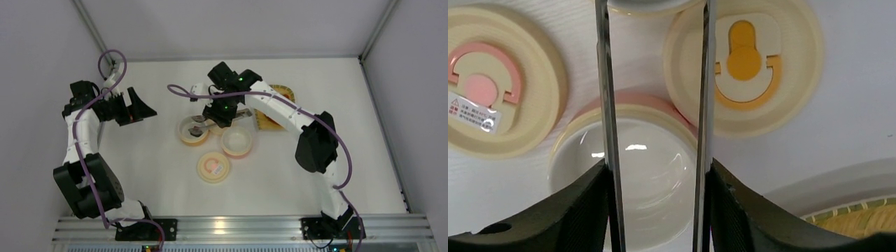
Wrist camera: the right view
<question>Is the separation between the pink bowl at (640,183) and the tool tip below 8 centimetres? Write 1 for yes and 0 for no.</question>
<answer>0</answer>
